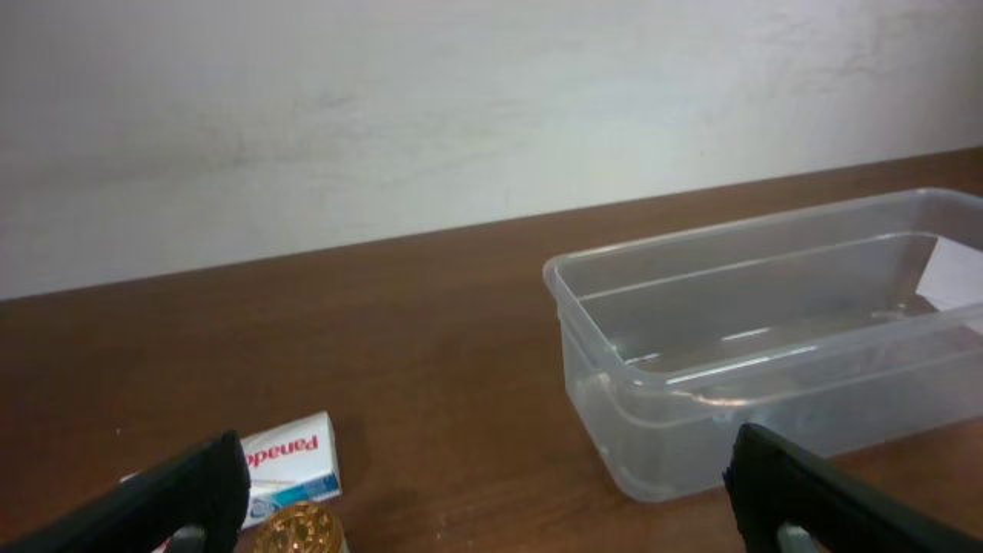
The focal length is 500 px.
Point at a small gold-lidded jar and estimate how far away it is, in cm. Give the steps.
Pixel: (300, 529)
Opposite edges: (260, 526), (341, 526)
Span in the image = 341 - 260 = 81 px
Real span ≈ 3.8 cm
Depth = focal length × real span / span in the image = 500 × 3.8 / 81 = 23.5 cm
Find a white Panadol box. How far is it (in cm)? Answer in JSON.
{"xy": [284, 460], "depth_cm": 28.8}
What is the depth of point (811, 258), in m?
0.368
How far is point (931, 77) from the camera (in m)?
0.672
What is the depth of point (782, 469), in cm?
7.9
